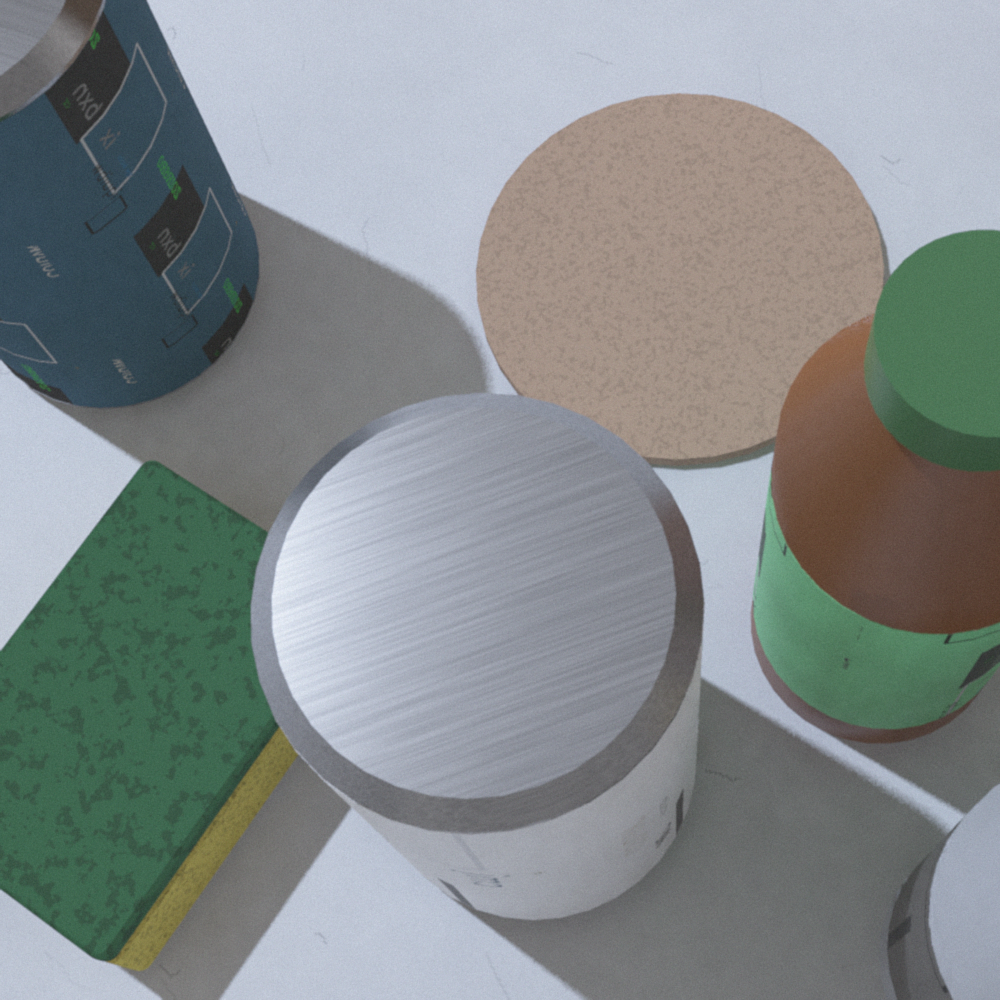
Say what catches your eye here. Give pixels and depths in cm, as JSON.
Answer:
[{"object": "sponge", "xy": [136, 722], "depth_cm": 34.5}, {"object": "can", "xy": [491, 648], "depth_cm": 24.8}]

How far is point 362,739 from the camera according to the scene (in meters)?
0.245

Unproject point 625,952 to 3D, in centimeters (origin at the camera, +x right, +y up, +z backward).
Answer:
(2.5, -9.0, -35.1)

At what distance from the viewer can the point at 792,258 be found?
1.290ft

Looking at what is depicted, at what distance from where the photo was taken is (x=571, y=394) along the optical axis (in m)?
0.387

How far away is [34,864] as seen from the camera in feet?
1.109

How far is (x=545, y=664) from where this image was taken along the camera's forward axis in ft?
0.808

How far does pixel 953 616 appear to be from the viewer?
0.269m

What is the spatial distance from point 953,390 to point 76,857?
0.642ft

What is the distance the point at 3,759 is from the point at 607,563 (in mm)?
153

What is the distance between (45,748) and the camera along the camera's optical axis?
1.133 feet

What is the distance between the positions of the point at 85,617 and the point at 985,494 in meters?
0.187

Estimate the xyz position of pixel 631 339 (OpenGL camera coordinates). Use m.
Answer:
(0.029, 0.036, -0.390)

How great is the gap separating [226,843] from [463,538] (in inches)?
5.21

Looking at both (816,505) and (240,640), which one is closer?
(816,505)

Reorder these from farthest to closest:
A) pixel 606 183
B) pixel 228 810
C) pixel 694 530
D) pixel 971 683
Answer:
pixel 606 183 → pixel 694 530 → pixel 228 810 → pixel 971 683

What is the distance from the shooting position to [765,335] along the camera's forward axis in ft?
1.272
